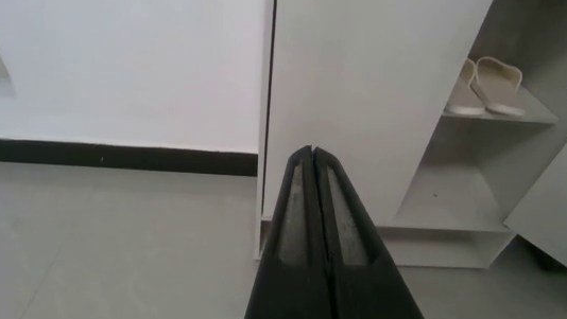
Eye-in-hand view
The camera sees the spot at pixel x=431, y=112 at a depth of 0.449 m.
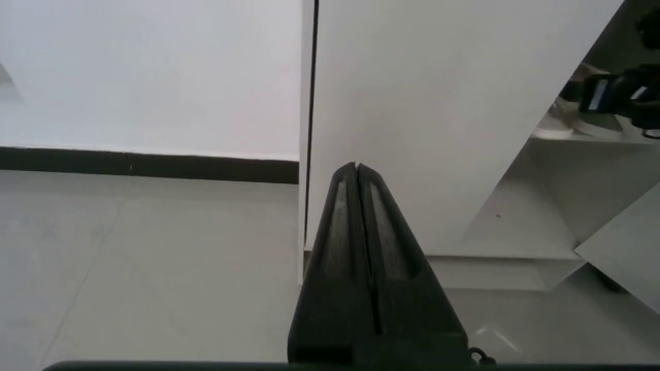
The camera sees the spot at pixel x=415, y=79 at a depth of 0.284 m.
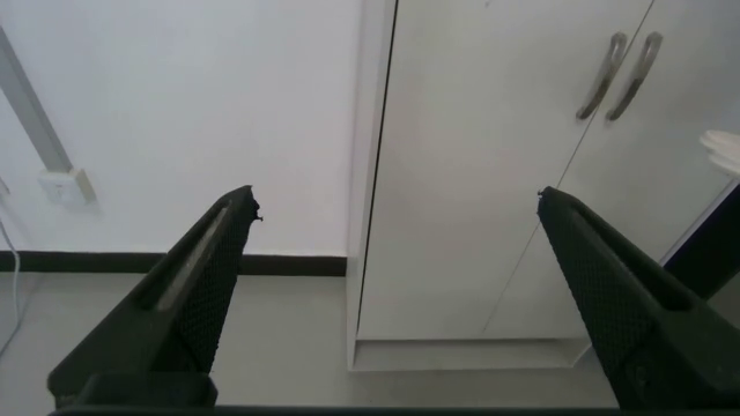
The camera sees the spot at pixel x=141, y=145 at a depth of 0.664 m.
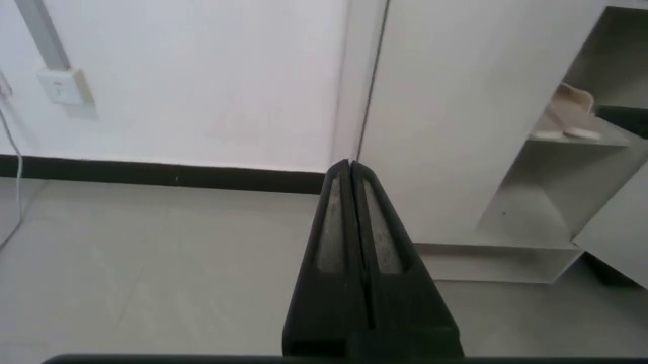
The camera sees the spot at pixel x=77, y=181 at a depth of 0.764 m.
